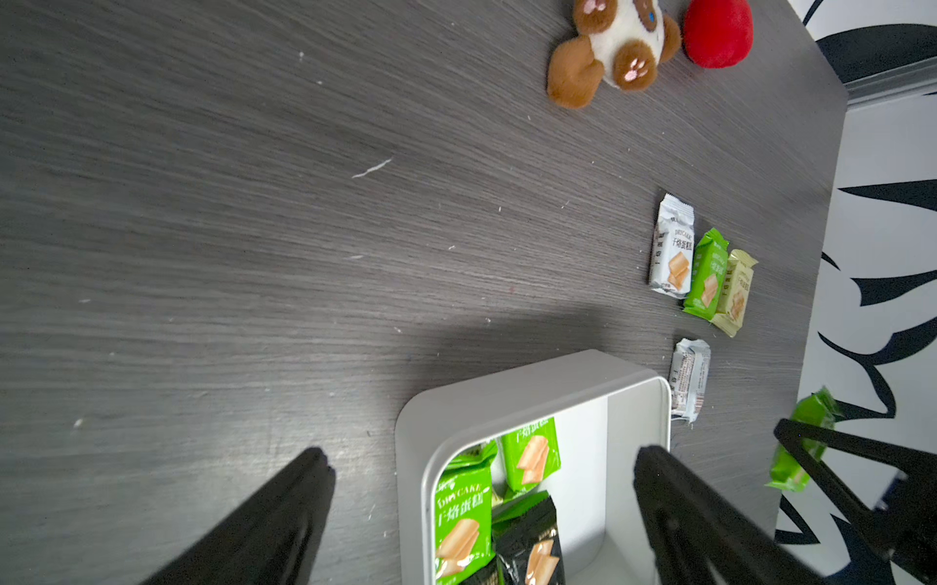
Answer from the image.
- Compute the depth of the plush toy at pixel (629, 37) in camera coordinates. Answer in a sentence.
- The depth is 21.8 cm.
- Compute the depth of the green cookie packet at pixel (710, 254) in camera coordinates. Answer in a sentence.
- The depth is 32.6 cm.
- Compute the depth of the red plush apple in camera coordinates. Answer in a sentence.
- The depth is 27.9 cm.
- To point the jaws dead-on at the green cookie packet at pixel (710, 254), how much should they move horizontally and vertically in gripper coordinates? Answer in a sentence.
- Go 23.8 cm to the right and 3.4 cm down.
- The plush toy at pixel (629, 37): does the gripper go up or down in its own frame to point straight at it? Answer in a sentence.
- To aim directly at the plush toy at pixel (629, 37), the end effector must shift, in its own frame, up.
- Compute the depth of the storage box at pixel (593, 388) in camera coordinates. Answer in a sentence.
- The depth is 20.0 cm.
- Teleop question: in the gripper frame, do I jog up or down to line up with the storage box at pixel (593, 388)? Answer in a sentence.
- In the gripper frame, the vertical direction toward the storage box at pixel (593, 388) is down.
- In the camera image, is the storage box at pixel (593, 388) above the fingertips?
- Yes.
